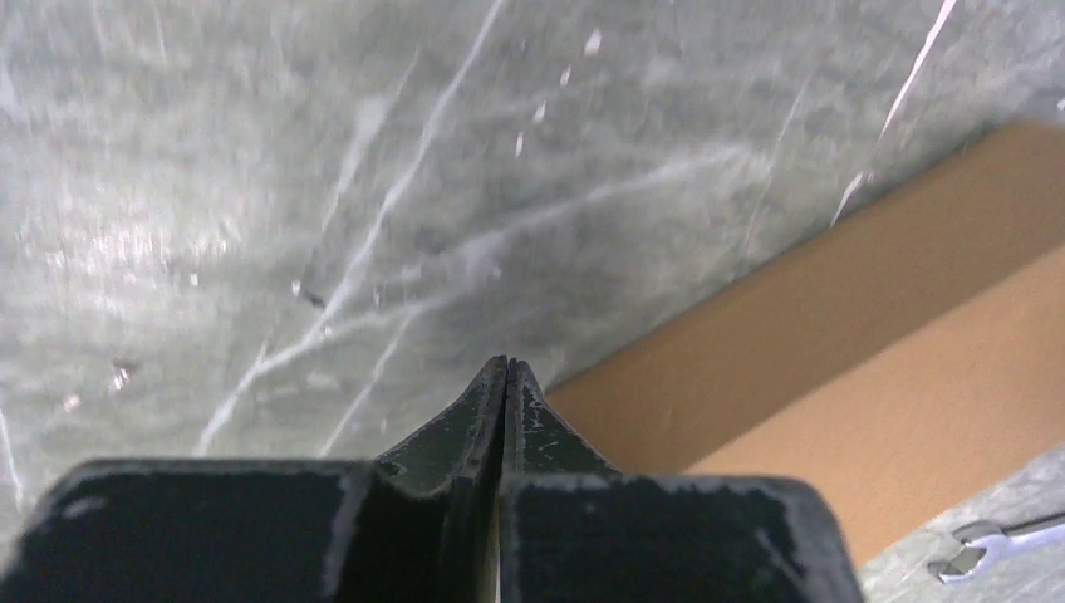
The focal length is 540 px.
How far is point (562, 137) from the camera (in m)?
0.140
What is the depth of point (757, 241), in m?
0.173
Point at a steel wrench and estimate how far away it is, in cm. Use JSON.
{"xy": [992, 543], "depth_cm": 30.7}
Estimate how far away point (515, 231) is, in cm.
14.7
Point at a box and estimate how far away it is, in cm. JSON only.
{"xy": [859, 376], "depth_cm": 13.6}
